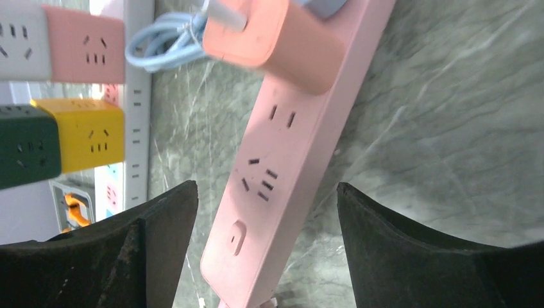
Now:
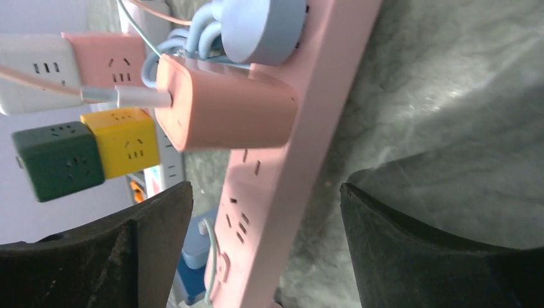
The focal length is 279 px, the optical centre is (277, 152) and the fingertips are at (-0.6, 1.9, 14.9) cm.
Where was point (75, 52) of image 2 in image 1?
[48, 20]
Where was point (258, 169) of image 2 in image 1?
[292, 120]
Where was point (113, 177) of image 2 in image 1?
[70, 171]
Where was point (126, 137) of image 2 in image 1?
[91, 126]
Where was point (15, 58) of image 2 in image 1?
out of view
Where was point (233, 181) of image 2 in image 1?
[253, 141]
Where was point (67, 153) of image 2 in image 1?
[20, 135]
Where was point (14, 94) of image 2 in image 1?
out of view
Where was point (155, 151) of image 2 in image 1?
[121, 145]
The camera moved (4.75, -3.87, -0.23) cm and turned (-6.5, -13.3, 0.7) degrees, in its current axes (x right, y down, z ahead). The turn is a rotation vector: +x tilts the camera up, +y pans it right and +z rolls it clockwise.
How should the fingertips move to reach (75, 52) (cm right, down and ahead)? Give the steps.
Match in image 1: (48, 20)
Lens distortion: small
With the camera's turn undone = (48, 20) rotated by (6.5, 13.3, -0.7) degrees = (130, 4)
Disparity in x = 130 - 75 = 55 px
Pixels from centre = 130 - 277 = -147 px
Depth = (focal length * move right - pixels from centre * move ahead) / disparity = (279 * 4.75 - (-147) * (-0.23)) / 55 = (1325.25 - 33.81) / 55 = 1291.44 / 55 = 23.5 cm
Right of the camera ≈ -17.2 cm
Down from the camera ≈ -8.6 cm
From the fingertips = (right, down, depth) - fingertips = (-17.2, -8.6, 23.5) - (-0.6, 1.9, 14.9) = (-16.6, -10.5, 8.6) cm
Is that point where the fingertips would close? no
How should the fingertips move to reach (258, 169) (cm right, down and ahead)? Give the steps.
Match in image 1: (292, 120)
Lens distortion: small
With the camera's turn undone = (292, 120) rotated by (6.5, 13.3, -0.7) degrees = (359, 85)
Disparity in x = 359 - 258 = 101 px
Pixels from centre = 359 - 277 = 82 px
Depth = (focal length * move right - pixels from centre * move ahead) / disparity = (279 * 4.75 - 82 * (-0.23)) / 101 = (1325.25 - (-18.86)) / 101 = 1344.11 / 101 = 13.3 cm
Right of the camera = (x - centre x) * depth / focal length = (258 - 277) * 13.3 / 279 = -0.9 cm
Down from the camera = (y - centre y) * depth / focal length = (169 - 152) * 13.3 / 279 = 0.8 cm
From the fingertips = (right, down, depth) - fingertips = (-0.9, 0.8, 13.3) - (-0.6, 1.9, 14.9) = (-0.3, -1.1, -1.6) cm
Is that point where the fingertips would close? no
